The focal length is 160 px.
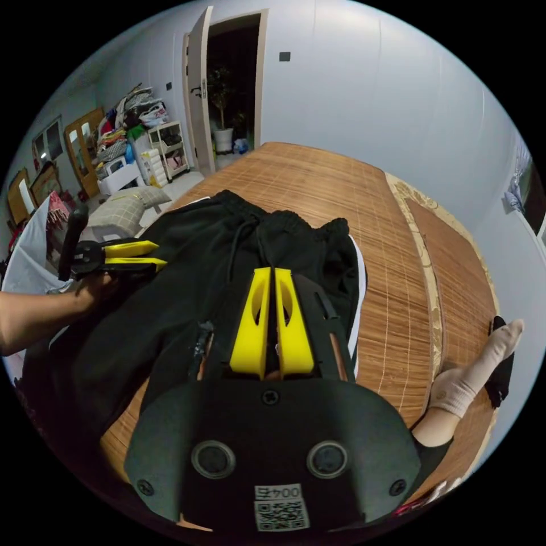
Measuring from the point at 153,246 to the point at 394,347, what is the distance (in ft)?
2.06

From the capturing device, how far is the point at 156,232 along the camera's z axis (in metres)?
0.37

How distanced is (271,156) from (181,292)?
3.005 ft

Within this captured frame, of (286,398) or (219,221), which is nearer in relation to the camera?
(286,398)

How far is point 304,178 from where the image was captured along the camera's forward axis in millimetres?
634

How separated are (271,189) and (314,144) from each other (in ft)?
5.21

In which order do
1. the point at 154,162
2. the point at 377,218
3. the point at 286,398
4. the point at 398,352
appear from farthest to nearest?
1. the point at 154,162
2. the point at 377,218
3. the point at 398,352
4. the point at 286,398

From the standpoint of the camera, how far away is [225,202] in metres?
0.42

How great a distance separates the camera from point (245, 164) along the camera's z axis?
27.45 inches

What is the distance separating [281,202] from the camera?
0.50 meters

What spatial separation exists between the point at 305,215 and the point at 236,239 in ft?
0.82

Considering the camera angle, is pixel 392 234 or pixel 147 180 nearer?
pixel 392 234

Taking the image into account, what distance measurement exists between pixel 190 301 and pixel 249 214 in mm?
258

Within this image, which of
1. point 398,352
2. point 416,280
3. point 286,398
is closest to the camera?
point 286,398

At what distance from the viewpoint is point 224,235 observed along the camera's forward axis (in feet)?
1.11

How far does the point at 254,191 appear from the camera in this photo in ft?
1.76

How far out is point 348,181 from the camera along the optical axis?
0.67 m

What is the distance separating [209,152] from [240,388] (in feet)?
6.57

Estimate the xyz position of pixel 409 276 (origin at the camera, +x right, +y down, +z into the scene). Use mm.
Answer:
(397, -3, 367)

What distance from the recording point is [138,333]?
23.8 centimetres

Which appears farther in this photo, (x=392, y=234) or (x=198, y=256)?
(x=392, y=234)

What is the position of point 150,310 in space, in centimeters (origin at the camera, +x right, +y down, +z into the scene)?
(-25.3, 6.7, 26.3)

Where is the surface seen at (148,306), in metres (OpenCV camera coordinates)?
(-0.263, 0.060, 0.267)
